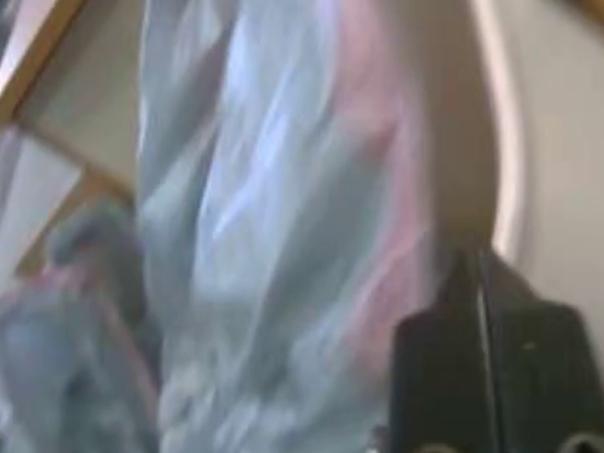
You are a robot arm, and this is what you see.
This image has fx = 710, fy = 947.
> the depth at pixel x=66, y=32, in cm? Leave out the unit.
51.9
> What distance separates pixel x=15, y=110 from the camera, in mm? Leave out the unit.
579
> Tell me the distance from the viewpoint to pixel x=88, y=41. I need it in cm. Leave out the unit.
53.4
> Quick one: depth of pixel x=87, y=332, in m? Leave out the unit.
1.042
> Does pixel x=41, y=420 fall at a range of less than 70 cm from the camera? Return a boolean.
false
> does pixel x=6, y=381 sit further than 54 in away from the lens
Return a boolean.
false
